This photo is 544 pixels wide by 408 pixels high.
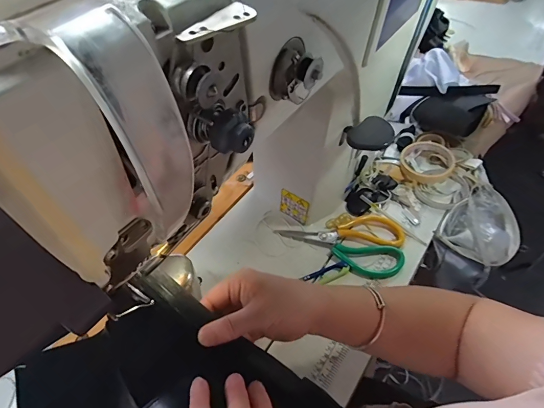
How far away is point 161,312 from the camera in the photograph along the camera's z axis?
0.994 ft

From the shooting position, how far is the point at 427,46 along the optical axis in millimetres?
836

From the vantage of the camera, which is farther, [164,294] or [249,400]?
[164,294]

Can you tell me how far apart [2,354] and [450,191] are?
0.610 m

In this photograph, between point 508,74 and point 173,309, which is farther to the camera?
point 508,74

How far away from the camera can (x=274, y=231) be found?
56.0 centimetres

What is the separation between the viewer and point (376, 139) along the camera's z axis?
41.7cm

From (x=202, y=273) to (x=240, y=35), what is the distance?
0.385m

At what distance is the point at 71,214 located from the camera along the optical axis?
15.2 cm

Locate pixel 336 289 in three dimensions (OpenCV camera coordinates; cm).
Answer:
(6.3, 8.4, 35.1)

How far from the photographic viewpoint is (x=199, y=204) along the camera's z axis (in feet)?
0.710

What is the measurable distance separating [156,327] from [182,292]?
35mm

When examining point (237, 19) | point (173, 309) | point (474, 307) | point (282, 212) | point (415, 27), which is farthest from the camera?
point (282, 212)

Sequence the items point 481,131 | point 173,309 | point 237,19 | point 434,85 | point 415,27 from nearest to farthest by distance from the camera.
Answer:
point 237,19 → point 173,309 → point 415,27 → point 434,85 → point 481,131

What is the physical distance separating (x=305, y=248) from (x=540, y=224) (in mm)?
1247

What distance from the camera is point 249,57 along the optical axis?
7.60 inches

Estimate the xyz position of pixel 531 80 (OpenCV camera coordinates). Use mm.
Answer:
(565, -270, 776)

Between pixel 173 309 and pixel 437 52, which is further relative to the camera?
pixel 437 52

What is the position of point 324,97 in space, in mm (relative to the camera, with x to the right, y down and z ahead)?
(56, -112, 377)

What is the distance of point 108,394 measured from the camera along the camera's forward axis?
292 millimetres

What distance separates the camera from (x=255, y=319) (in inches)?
12.24

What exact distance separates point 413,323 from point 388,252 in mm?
165

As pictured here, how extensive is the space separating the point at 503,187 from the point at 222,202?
4.696 ft
